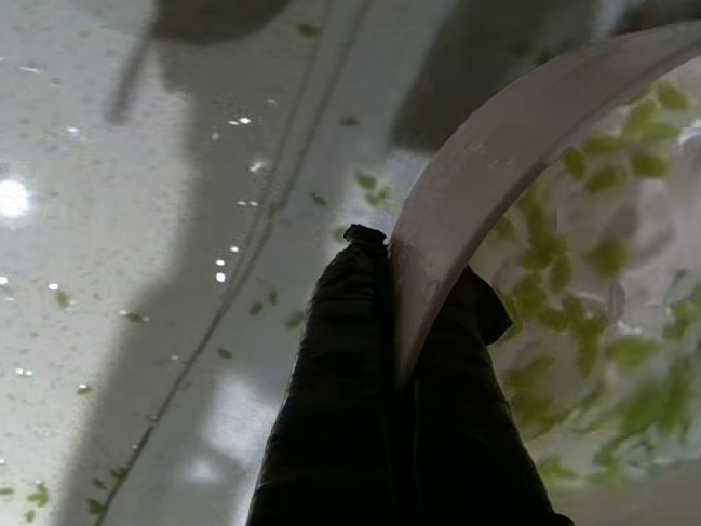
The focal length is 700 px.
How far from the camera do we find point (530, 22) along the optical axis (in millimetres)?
386

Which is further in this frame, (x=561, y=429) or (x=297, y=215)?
(x=297, y=215)

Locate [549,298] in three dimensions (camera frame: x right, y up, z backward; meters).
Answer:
(0.047, -0.009, -0.170)

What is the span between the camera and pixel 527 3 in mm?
383

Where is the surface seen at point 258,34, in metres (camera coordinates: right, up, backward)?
(-0.045, 0.110, -0.346)

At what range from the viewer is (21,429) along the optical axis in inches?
13.92

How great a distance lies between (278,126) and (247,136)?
1.6 cm

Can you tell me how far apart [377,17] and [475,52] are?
57mm

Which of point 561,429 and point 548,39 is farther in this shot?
point 548,39

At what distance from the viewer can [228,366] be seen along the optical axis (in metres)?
0.382

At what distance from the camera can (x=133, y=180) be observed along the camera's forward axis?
0.343 metres

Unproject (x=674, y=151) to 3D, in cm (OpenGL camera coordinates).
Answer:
(7.2, 2.5, -16.3)

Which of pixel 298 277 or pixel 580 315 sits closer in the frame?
pixel 580 315

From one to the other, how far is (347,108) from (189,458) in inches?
8.28

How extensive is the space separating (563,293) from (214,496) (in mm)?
292

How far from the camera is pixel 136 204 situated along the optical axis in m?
0.346

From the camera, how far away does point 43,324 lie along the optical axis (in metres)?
0.345

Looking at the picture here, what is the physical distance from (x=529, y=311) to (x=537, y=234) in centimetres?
1.8

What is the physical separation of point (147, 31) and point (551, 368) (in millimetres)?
250

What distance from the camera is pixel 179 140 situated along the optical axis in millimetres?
346

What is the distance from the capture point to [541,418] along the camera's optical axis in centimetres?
17.2
